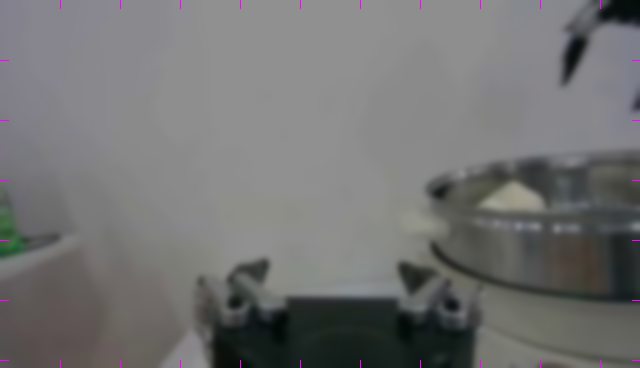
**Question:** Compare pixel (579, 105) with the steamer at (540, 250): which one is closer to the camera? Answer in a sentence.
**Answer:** The steamer at (540, 250) is the nearer one.

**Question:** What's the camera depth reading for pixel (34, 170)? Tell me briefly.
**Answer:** Depth: 72.8 cm.

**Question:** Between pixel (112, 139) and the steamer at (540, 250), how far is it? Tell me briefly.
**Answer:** Straight line: 76.6 cm.

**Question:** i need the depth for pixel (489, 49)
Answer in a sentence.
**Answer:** It's roughly 56.4 cm from the lens.

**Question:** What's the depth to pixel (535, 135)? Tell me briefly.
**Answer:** Roughly 58.2 cm.

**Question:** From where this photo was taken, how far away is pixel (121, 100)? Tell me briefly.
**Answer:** 67.0 cm.

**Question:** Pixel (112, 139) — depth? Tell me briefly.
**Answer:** Depth: 68.9 cm.

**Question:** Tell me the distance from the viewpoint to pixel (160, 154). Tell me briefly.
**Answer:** 68.2 cm from the camera.

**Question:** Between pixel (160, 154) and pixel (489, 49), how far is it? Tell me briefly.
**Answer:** About 65.9 cm apart.

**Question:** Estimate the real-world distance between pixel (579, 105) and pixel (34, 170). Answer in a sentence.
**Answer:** It comes to 110.5 cm.

